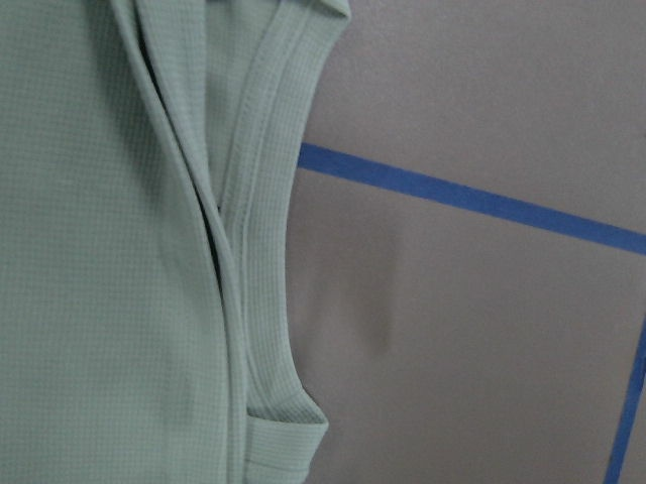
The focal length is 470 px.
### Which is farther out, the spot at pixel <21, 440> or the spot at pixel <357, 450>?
the spot at pixel <357, 450>

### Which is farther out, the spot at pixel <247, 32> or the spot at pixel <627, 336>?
the spot at pixel <627, 336>

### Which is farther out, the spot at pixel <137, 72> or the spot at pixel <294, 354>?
the spot at pixel <294, 354>

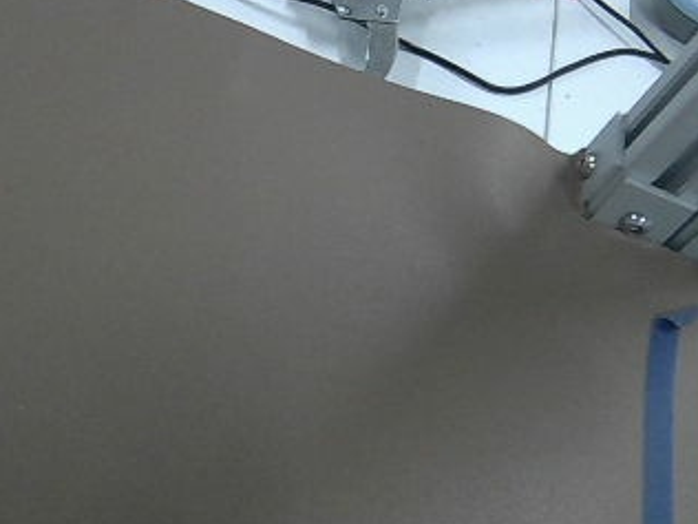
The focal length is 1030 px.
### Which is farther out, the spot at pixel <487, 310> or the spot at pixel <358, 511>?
the spot at pixel <487, 310>

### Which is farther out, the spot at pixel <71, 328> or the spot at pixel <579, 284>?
the spot at pixel <579, 284>

